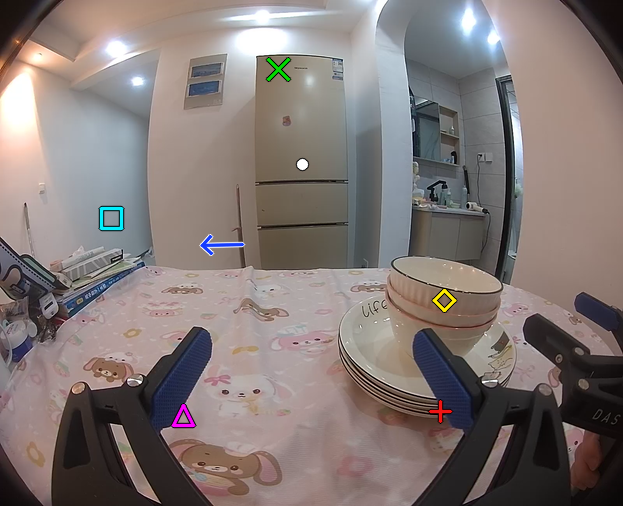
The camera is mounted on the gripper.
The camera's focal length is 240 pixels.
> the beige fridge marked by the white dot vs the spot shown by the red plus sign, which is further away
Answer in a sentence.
Given the beige fridge marked by the white dot and the spot shown by the red plus sign, the farther one from the lens is the beige fridge marked by the white dot.
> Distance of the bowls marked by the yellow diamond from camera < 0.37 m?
yep
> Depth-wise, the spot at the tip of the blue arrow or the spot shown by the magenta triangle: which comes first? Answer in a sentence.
Looking at the spot at the tip of the blue arrow and the spot shown by the magenta triangle, the camera sits closer to the spot shown by the magenta triangle.
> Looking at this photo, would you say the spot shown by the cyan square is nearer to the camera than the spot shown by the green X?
nope
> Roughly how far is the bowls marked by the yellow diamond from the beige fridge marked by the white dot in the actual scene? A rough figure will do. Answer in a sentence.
In the real scene, the bowls marked by the yellow diamond and the beige fridge marked by the white dot are separated by 1.2 m, point to point.
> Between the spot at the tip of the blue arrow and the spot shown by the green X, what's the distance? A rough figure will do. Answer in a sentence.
The segment joining the spot at the tip of the blue arrow and the spot shown by the green X has a length of 1.3 m.
